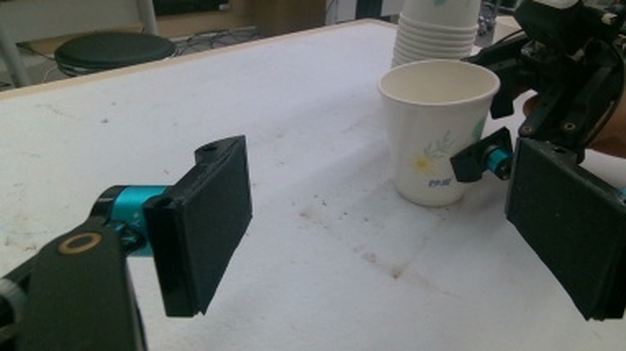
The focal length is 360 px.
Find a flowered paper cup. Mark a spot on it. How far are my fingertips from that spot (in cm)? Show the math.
Where the fingertips would meet: at (378, 177), depth ≈ 11.4 cm
Flowered paper cup: at (440, 133), depth ≈ 21.4 cm
Ahead = object depth - fingertip depth = 21.4 - 11.4 = 10.0 cm
Right of the fingertips ≈ 4.6 cm
Down from the fingertips ≈ -2.0 cm
Total distance = √(ahead² + right² + down²) = √(10.0² + 4.6² + (-2.0)²) = 11.2 cm
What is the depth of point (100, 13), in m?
1.746
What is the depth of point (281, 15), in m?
2.566
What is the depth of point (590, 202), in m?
0.074
